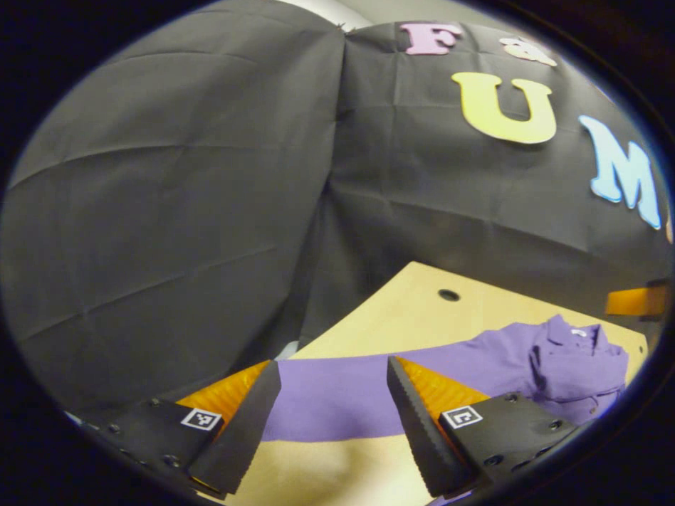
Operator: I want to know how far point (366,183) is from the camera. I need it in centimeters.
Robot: Roughly 42.9 centimeters
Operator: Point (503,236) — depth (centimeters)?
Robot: Roughly 27.8 centimeters
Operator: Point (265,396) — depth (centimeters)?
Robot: Roughly 10.1 centimeters
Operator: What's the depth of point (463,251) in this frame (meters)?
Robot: Roughly 0.331 meters
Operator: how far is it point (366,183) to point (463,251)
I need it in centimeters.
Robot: Roughly 23.4 centimeters
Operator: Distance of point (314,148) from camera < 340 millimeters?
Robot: Nope
